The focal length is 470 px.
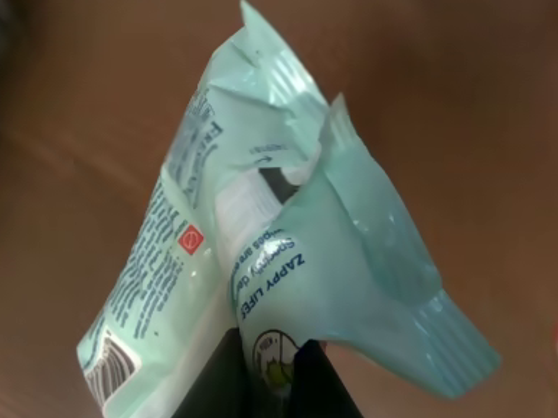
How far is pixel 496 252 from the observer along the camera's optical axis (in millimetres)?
315

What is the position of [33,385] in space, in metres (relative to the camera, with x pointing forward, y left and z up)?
(0.319, 0.169, -0.121)

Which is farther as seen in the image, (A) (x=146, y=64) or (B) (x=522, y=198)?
(A) (x=146, y=64)

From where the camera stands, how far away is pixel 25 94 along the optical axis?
1.158ft

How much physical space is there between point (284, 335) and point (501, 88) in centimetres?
31.4

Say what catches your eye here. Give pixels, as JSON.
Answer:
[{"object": "mint-green packet", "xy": [300, 232]}]

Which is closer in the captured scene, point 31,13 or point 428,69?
point 428,69

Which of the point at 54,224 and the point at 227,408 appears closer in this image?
the point at 227,408

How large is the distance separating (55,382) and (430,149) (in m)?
0.304

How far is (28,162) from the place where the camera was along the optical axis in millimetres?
344

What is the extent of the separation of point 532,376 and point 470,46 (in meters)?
0.227

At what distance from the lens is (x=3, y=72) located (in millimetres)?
345

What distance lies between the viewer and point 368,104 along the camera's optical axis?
336 millimetres

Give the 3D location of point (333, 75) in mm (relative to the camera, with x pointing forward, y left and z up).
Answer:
(341, -40, 98)

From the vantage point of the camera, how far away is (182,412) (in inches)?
2.46

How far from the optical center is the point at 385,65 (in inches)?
13.38

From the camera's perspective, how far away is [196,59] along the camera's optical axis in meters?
0.349

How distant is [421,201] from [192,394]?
28.0 centimetres
